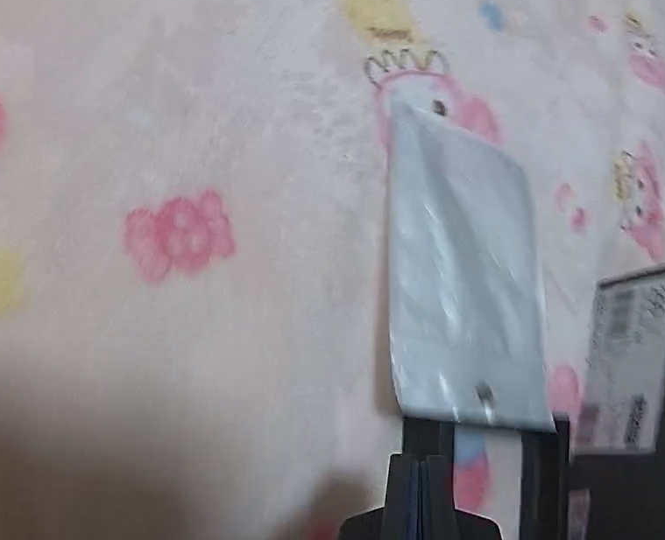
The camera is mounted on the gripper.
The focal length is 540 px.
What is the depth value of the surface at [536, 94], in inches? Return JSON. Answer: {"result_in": 10.0}
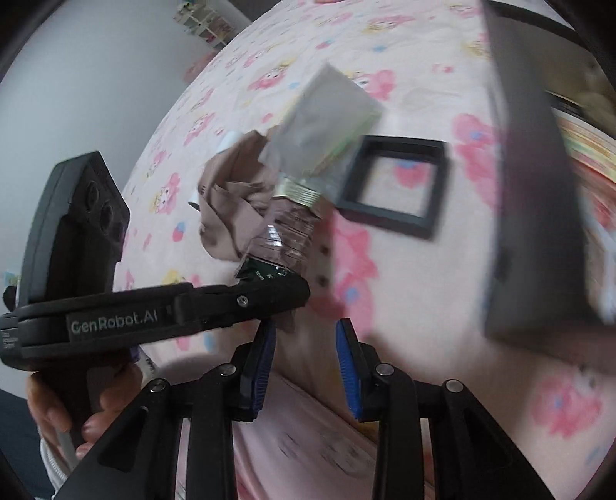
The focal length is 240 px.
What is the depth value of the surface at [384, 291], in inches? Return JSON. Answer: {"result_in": 5.6}
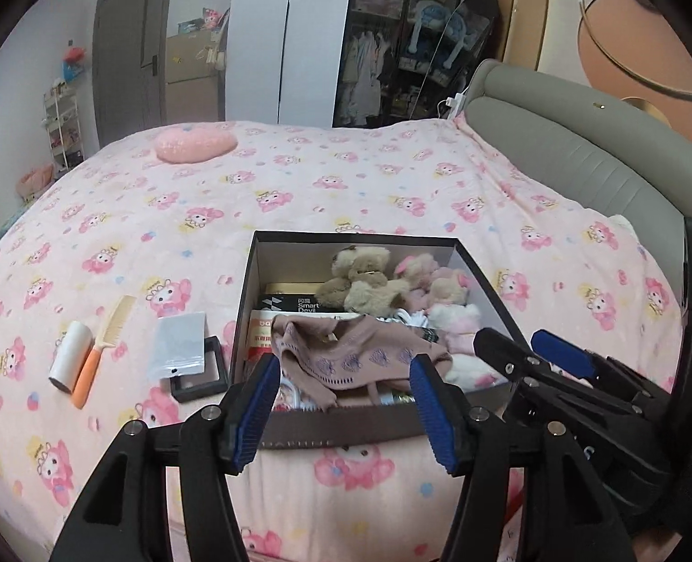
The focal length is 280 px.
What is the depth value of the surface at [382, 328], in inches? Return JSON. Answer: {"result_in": 9.9}
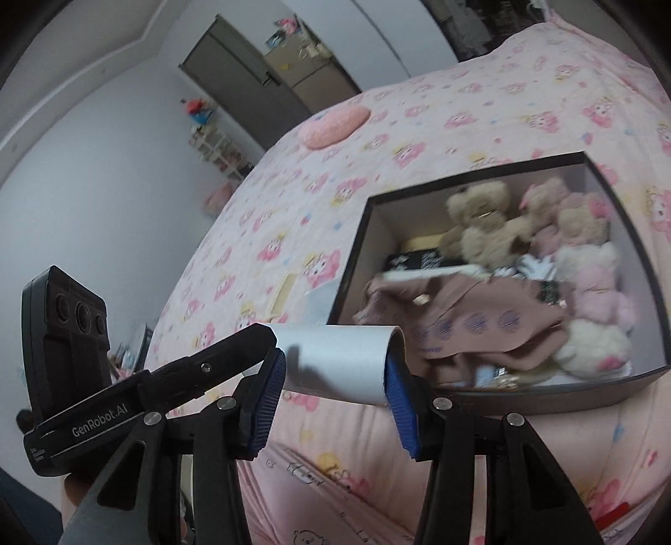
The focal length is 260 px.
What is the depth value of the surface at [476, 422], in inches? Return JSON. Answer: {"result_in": 2.7}
